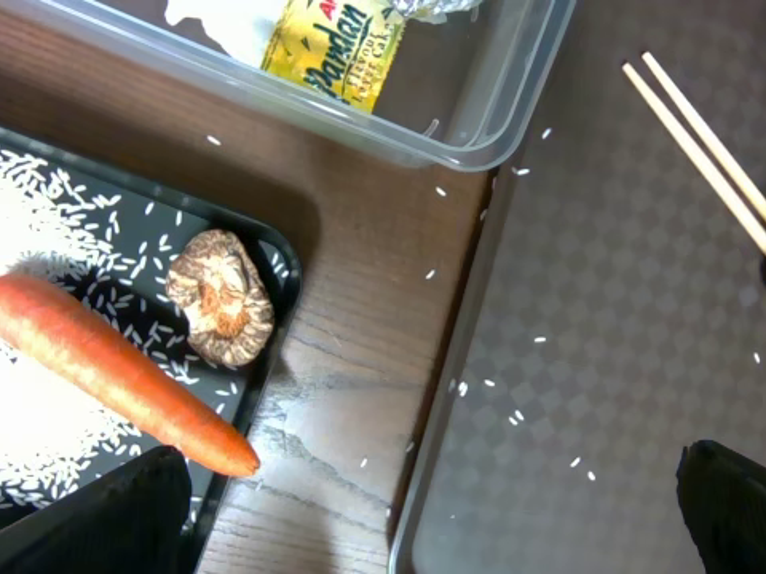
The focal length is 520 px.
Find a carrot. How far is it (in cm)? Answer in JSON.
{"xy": [42, 321], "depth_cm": 20.7}
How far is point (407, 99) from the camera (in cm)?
26.3
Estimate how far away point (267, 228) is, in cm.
24.9
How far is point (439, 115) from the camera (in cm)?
26.7
